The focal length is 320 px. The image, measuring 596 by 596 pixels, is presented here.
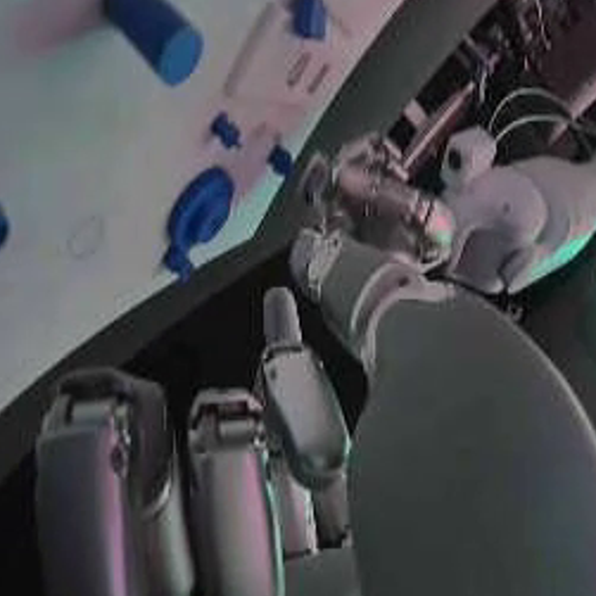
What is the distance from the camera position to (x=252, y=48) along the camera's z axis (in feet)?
0.58

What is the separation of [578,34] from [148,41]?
1631 millimetres

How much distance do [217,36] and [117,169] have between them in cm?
7.5

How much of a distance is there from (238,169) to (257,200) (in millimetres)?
87

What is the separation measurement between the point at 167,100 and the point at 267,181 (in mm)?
198

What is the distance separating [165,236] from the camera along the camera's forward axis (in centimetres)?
25.1

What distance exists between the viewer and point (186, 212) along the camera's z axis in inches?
9.19

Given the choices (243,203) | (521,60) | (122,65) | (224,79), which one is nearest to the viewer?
(122,65)

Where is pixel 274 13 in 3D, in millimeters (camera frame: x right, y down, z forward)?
(-20, -135, 169)

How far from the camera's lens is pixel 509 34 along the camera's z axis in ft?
2.00

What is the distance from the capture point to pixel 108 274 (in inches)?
8.31

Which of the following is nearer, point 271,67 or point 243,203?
point 271,67

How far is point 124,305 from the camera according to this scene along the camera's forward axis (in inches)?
10.14

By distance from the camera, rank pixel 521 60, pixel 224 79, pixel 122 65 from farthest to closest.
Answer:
1. pixel 521 60
2. pixel 224 79
3. pixel 122 65

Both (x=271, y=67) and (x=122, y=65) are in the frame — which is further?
(x=271, y=67)

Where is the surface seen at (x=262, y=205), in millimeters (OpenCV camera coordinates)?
(-45, -90, 391)

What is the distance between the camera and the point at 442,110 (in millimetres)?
1390

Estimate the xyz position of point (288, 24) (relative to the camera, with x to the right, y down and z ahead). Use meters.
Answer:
(-0.012, -0.138, 0.182)

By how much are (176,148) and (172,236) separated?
6.4 centimetres

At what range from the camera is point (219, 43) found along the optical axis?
161 mm

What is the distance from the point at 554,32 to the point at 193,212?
1570 millimetres

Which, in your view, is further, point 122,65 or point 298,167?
point 298,167

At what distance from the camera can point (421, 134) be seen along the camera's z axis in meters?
1.51
